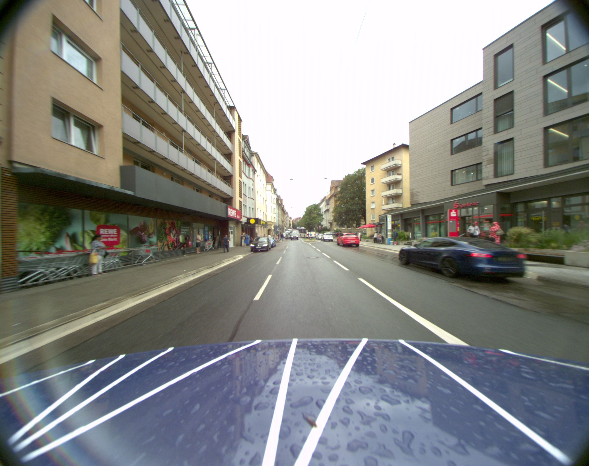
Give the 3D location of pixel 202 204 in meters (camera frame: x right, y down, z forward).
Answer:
(-6.64, -2.18, 14.76)

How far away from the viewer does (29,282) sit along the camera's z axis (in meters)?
6.33

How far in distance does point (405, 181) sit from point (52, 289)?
44854 millimetres

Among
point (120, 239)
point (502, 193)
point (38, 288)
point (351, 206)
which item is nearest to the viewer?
point (38, 288)

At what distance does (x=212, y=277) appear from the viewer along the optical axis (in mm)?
8734

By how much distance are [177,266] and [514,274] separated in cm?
1302

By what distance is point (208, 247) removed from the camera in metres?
20.0

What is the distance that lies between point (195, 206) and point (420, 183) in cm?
2696

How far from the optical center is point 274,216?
6833 cm

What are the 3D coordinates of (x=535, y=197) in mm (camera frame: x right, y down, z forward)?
(15643, -2463, 13490)

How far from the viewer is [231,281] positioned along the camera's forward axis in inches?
304

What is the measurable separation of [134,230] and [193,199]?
3.74 m

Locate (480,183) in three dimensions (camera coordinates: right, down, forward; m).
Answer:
(18.82, -5.28, 21.04)

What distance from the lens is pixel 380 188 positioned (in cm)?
4430

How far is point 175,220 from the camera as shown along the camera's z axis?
14.6 meters

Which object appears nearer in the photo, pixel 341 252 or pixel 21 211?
pixel 21 211

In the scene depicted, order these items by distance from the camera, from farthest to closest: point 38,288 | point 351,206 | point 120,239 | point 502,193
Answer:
1. point 351,206
2. point 502,193
3. point 120,239
4. point 38,288

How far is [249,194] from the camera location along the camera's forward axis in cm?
3320

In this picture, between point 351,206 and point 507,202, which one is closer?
point 507,202

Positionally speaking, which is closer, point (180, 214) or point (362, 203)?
point (180, 214)

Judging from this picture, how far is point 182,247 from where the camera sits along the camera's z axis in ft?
50.6

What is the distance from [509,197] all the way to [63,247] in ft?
83.4

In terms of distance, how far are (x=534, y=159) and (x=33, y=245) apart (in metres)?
27.2
